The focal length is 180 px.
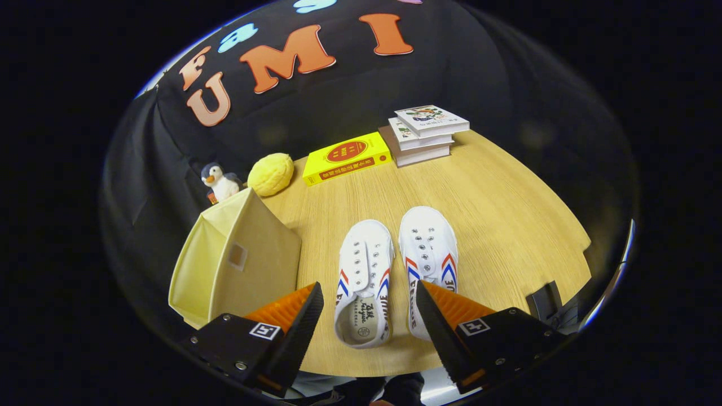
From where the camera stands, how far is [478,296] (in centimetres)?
19.8

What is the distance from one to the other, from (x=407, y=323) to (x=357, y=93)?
80.9 centimetres

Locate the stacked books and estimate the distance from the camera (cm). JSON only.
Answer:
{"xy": [424, 134], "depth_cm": 41.2}

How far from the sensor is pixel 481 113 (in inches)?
24.80

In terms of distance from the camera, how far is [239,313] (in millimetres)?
143

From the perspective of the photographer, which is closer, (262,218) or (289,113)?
(262,218)

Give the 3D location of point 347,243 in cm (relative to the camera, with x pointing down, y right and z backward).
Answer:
(6.0, -3.2, -28.8)

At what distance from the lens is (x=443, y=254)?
0.225 meters

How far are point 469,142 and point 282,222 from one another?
59.9 cm

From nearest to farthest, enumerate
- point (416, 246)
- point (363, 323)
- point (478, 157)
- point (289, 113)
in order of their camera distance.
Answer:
point (363, 323) → point (416, 246) → point (478, 157) → point (289, 113)

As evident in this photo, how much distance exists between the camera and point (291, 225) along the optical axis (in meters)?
0.422

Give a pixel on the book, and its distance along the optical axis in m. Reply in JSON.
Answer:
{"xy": [346, 158], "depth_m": 0.507}

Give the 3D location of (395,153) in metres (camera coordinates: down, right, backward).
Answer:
(-0.172, 0.073, -0.459)

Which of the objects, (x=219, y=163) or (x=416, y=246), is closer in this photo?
(x=416, y=246)

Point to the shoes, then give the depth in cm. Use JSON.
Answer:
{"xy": [368, 259], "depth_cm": 25.3}

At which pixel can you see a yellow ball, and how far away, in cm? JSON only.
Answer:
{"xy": [271, 173], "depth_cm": 49.4}

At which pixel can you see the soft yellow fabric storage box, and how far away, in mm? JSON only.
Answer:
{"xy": [237, 265], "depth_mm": 181}

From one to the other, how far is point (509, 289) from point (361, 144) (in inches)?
22.38

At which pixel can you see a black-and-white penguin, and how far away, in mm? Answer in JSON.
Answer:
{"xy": [219, 181], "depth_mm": 533}

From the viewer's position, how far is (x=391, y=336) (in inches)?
7.50

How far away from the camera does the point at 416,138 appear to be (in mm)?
427

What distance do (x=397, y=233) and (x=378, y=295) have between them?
14.2cm

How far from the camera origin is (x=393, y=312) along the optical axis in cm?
22.0
